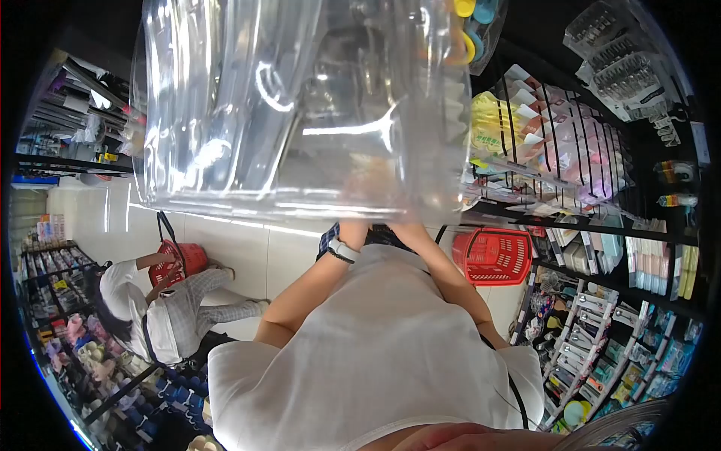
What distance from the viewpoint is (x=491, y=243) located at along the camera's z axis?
4.878 feet

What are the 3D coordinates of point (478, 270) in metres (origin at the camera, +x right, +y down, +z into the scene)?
(0.726, 0.299, 1.325)

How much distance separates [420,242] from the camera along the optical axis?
41.6 cm

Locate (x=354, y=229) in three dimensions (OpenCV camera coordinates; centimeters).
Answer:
(-1.5, 0.9, 36.9)

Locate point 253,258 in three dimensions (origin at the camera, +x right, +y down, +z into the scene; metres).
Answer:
(-0.792, 0.251, 1.510)

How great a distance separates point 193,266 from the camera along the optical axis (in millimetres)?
1200

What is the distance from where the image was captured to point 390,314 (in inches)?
10.52

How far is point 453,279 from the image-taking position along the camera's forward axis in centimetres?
40.5

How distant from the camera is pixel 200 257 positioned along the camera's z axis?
4.302ft

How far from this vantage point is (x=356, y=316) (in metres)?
0.262

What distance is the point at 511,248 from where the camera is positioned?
136.1 cm

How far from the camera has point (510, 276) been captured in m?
1.252
